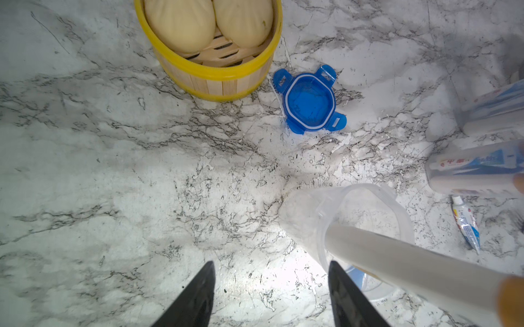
<question>How far ahead along the tool axis is the round steamer at (209,76) from the TCP in centimeters? Leave out the unit.</question>
<answer>15.5</answer>
<question>Gripper-to-round steamer at (209,76) alignment offset, please. [centimeters] Leave out the unit. Positive means right and up.</question>
<answer>(-6.3, 8.0)</answer>
